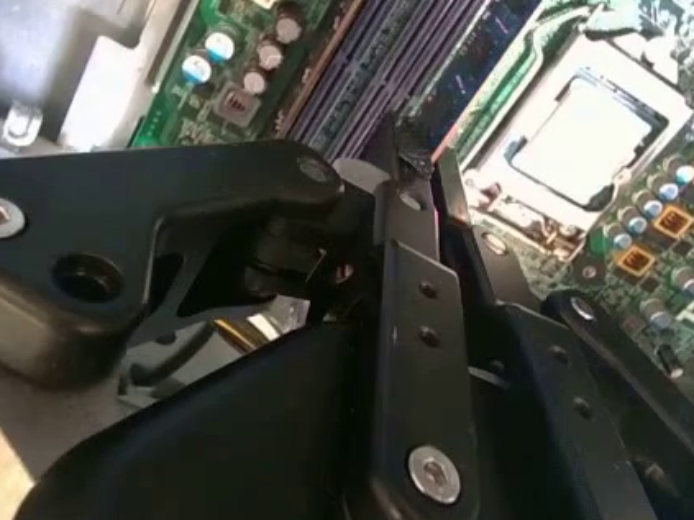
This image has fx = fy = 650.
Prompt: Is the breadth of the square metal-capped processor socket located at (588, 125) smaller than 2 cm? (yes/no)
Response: No

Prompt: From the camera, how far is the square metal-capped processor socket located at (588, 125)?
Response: 19.8 cm

